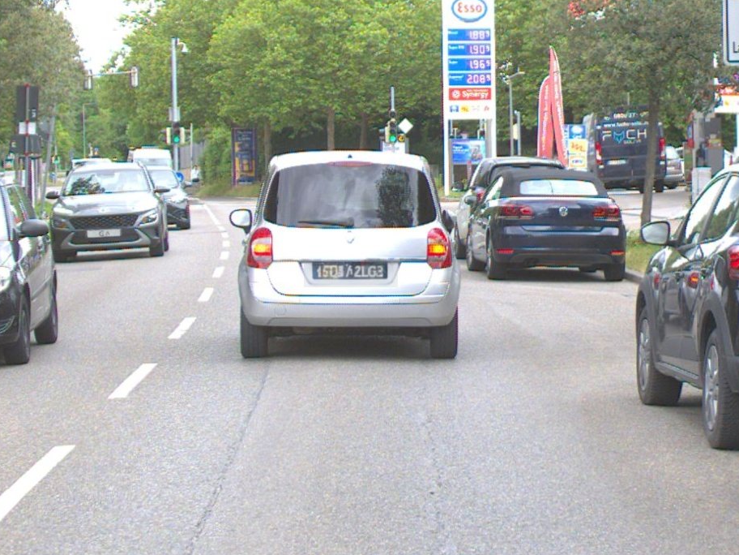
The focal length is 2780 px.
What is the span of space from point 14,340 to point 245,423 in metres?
5.98

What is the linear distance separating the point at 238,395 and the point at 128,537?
6359 mm

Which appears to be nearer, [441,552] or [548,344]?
[441,552]

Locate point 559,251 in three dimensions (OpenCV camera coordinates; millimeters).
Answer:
(2372, -327, 34675)

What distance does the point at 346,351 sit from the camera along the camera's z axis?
21763mm

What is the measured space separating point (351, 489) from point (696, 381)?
177 inches

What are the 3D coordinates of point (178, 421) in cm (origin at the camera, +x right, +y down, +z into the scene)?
(-111, 83, 1616)

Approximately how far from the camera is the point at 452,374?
1951 cm

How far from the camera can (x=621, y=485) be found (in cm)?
1306

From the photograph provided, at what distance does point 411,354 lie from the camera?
21200 millimetres

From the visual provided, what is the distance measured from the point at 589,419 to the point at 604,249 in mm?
18373

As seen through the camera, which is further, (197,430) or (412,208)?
(412,208)

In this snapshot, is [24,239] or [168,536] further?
[24,239]

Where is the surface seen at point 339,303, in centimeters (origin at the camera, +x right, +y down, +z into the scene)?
(-22, 19, 1987)

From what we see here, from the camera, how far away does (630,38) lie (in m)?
42.0

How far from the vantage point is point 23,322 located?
2157cm

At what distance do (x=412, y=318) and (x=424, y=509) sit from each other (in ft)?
26.3

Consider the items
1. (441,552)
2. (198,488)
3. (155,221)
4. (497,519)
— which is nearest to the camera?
(441,552)

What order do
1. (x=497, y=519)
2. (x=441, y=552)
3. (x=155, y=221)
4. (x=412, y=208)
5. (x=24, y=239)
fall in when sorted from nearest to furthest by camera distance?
(x=441, y=552) → (x=497, y=519) → (x=412, y=208) → (x=24, y=239) → (x=155, y=221)

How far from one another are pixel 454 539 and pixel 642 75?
3089 cm

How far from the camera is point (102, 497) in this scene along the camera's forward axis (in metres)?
12.6

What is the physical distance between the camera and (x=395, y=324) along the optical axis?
20.0 metres

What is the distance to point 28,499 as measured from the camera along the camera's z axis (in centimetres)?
1265
